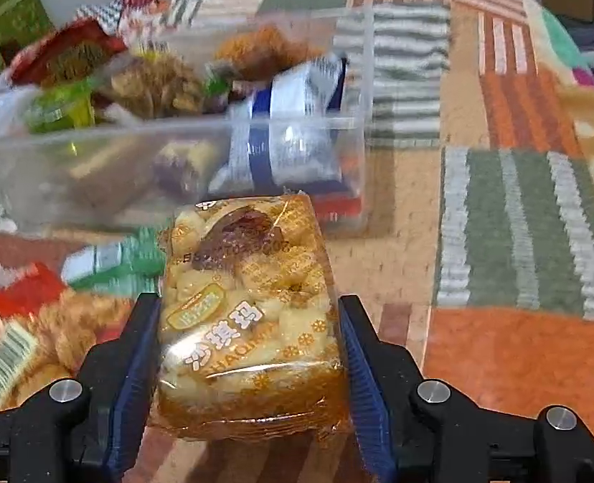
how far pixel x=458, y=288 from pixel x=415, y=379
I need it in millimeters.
114 mm
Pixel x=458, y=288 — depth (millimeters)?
189 mm
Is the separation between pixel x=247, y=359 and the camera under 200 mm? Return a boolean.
true
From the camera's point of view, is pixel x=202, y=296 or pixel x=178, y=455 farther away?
pixel x=178, y=455
